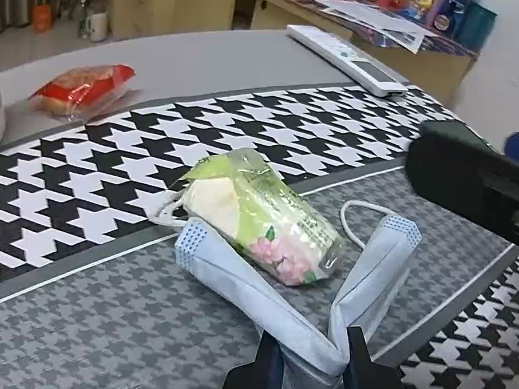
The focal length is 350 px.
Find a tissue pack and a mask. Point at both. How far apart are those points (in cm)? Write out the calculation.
Tissue pack: at (263, 221), depth ≈ 14.9 cm
Mask: at (252, 289), depth ≈ 11.5 cm
Difference in the image plane ≈ 2.5 cm
Depth difference = 14.9 - 11.5 = 3.4 cm
Distance = sqrt(difference in the image plane^2 + depth difference^2) = sqrt(2.5^2 + 3.4^2) = 4.2 cm
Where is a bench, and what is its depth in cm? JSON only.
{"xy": [23, 364], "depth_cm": 10.3}
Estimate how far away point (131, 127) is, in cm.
20.9
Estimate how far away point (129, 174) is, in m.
0.182
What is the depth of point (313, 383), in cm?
11.3
